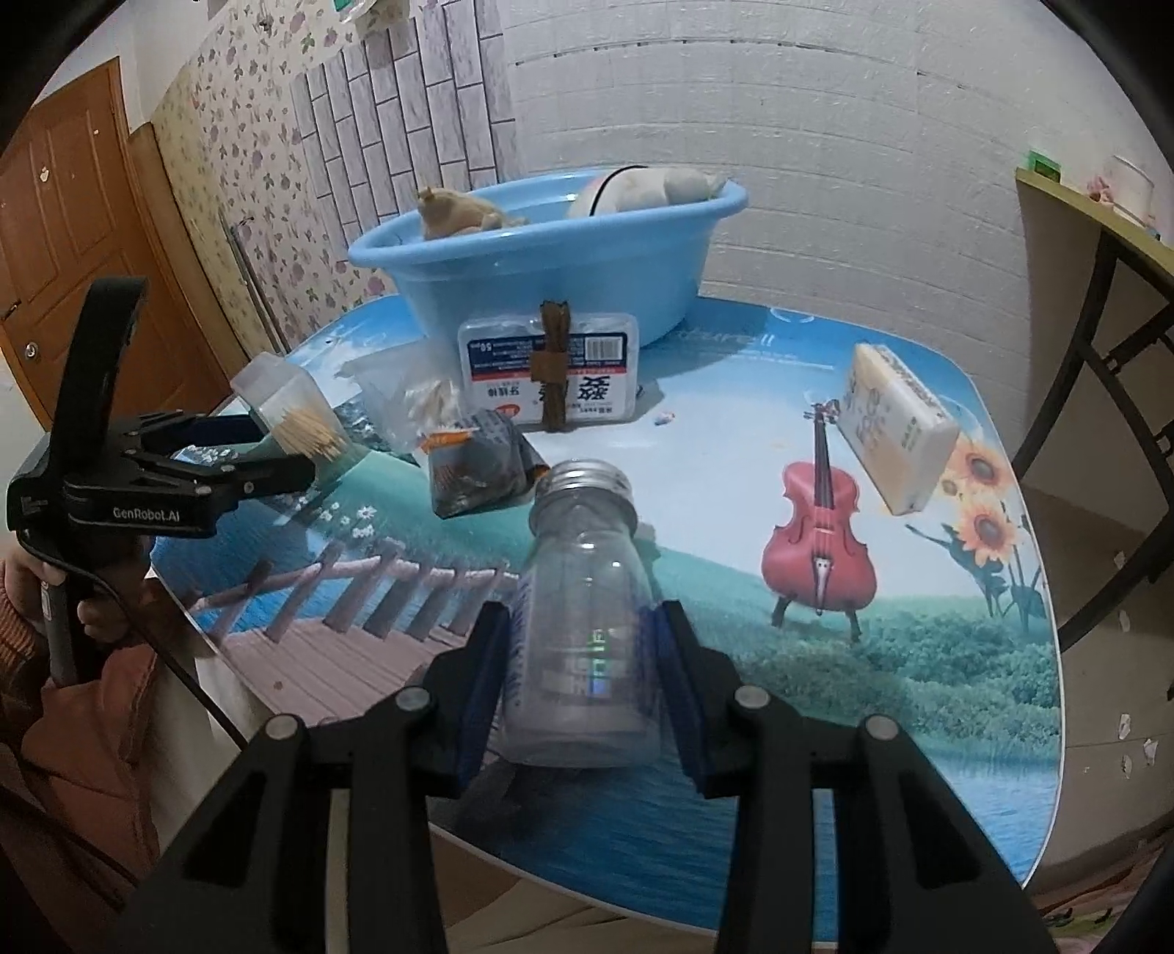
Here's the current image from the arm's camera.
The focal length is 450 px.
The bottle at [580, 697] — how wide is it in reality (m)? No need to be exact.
The bottle at [580, 697]: about 0.04 metres.
